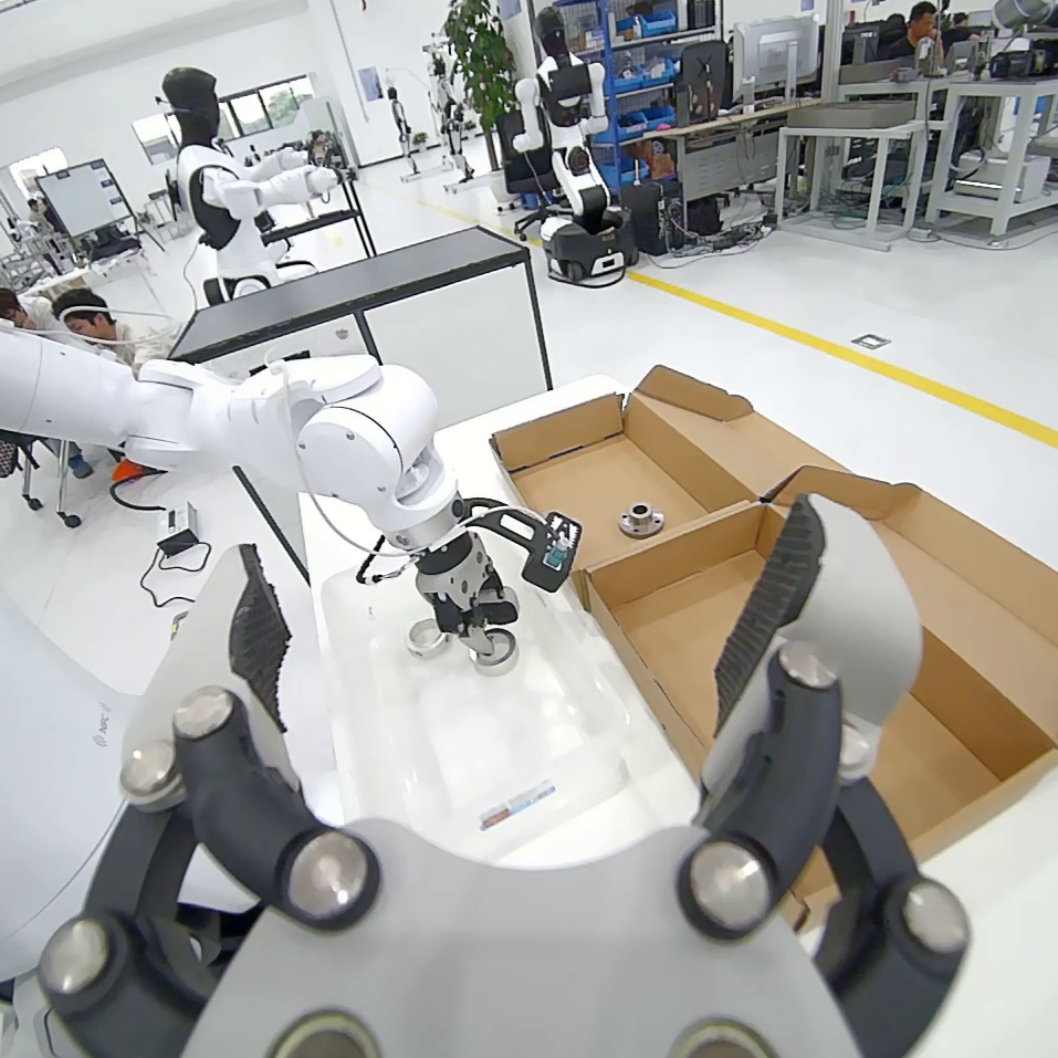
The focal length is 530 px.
Edge to edge, the whiteboard spans 0.52 m.
The actual distance between the whiteboard seen at (87, 198) and the small label seen at (544, 791) is close to 5.81 m.
In the comparison between the blue poster seen at (510, 0) and the small label seen at (544, 791), the closer to the camera is the small label.
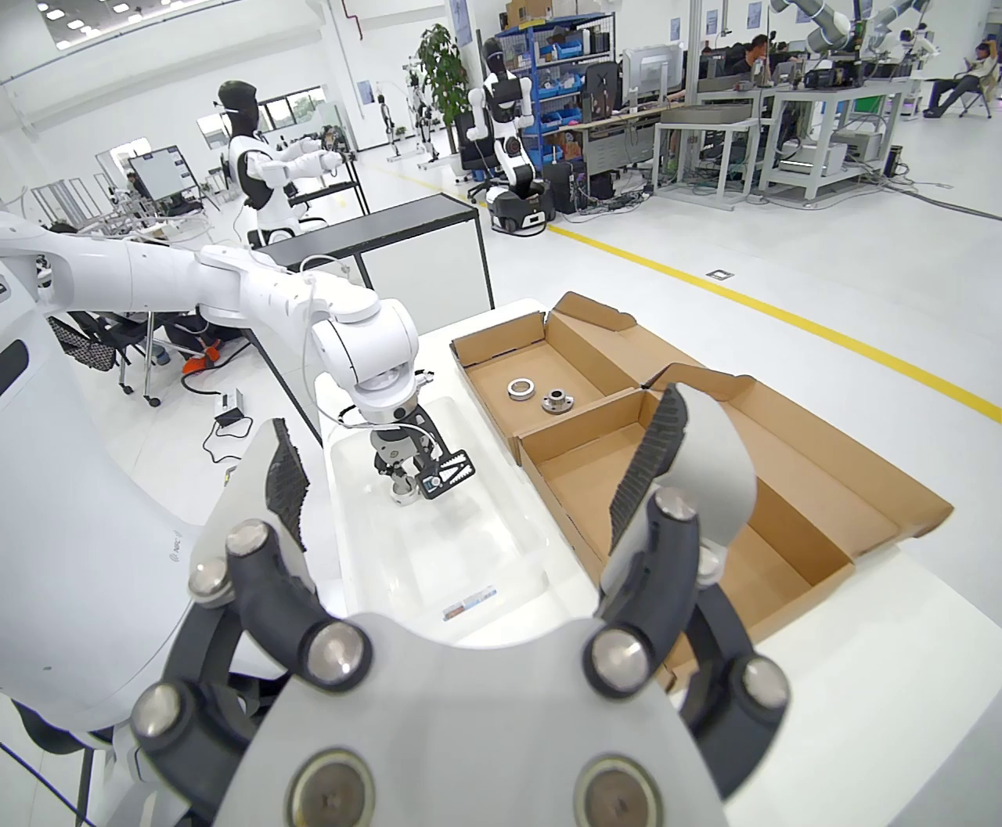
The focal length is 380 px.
The actual distance between the whiteboard seen at (165, 173) and the sticker seen at (488, 593) is close to 5.80 m.
In the comparison between the sticker seen at (488, 593) and the blue poster seen at (464, 30), the closer to the camera is the sticker.
